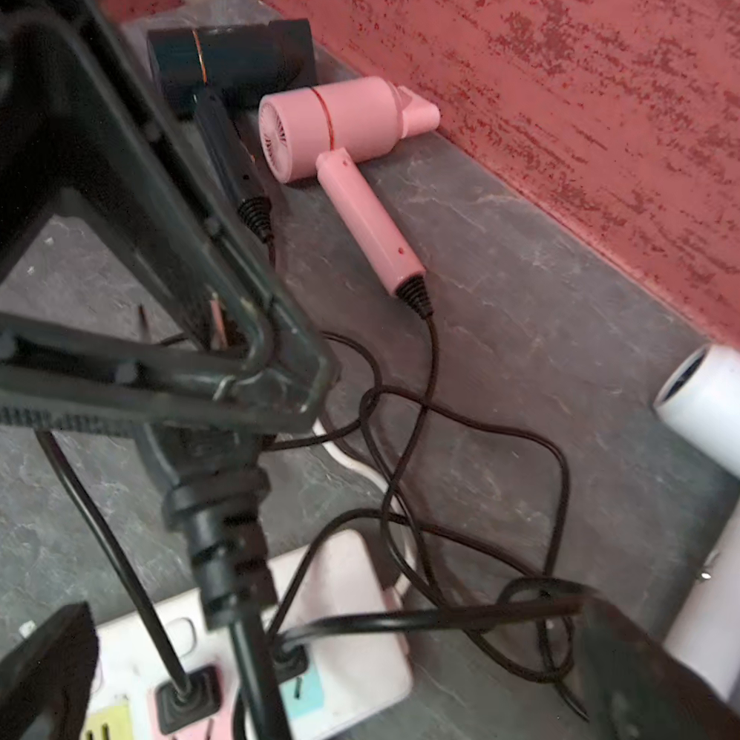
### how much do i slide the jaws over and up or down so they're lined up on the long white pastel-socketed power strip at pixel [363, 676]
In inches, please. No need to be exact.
Right by 0 inches and down by 6 inches

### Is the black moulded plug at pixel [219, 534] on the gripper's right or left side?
Left

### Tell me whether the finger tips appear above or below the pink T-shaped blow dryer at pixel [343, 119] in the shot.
Below

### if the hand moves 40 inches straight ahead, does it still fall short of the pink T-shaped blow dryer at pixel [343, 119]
No

